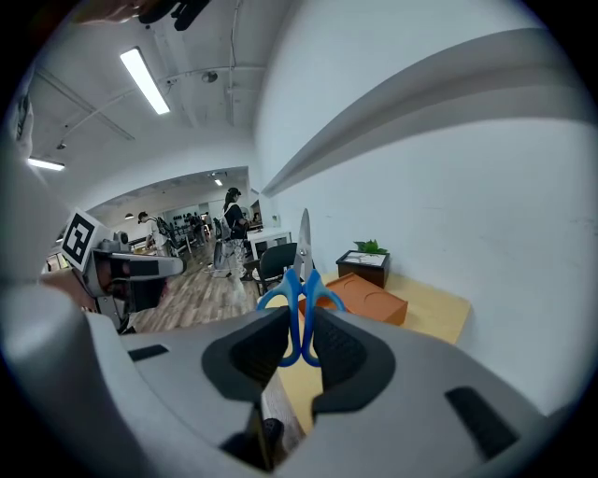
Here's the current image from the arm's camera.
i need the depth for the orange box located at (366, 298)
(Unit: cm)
41 cm
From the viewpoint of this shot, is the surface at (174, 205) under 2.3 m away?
No
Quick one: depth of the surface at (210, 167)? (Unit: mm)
2638 mm
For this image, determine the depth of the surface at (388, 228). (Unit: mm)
625 mm
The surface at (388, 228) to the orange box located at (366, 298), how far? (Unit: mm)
388 mm
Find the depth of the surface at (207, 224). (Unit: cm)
412 cm
